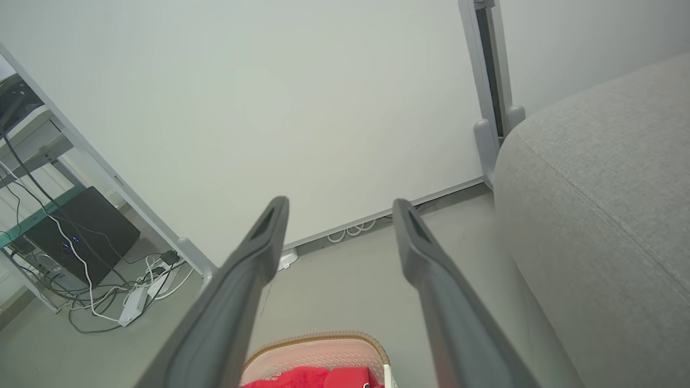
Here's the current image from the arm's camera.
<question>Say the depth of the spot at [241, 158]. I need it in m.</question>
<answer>Maybe 0.698 metres.</answer>
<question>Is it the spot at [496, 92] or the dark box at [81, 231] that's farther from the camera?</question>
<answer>The dark box at [81, 231], by depth.</answer>
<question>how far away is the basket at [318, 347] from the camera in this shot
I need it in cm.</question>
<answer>47.0 centimetres, roughly.</answer>
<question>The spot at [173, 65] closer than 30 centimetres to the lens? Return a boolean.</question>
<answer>false</answer>
